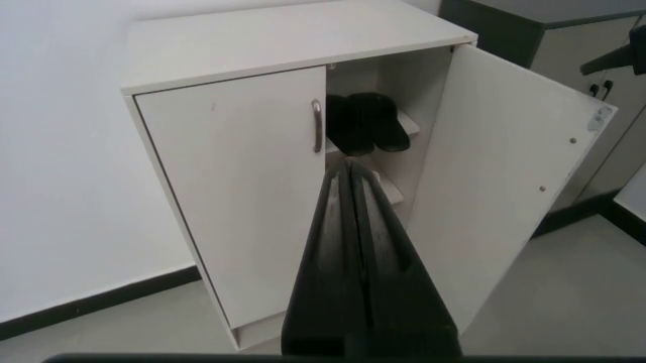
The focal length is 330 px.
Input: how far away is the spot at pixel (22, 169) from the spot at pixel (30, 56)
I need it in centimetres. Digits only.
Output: 24.1
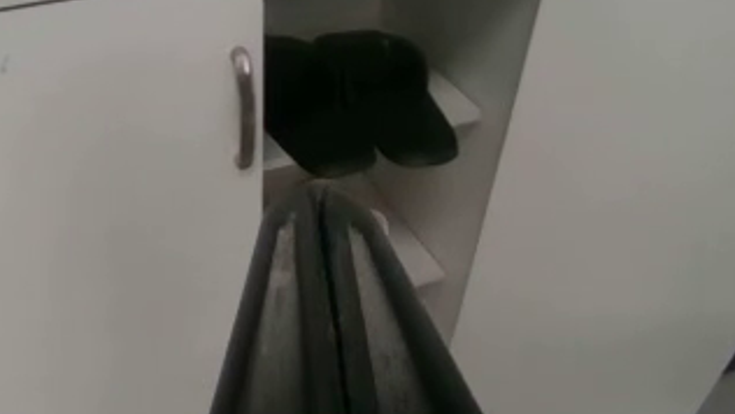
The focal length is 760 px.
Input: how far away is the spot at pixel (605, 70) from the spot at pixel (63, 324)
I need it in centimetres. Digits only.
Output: 45.2
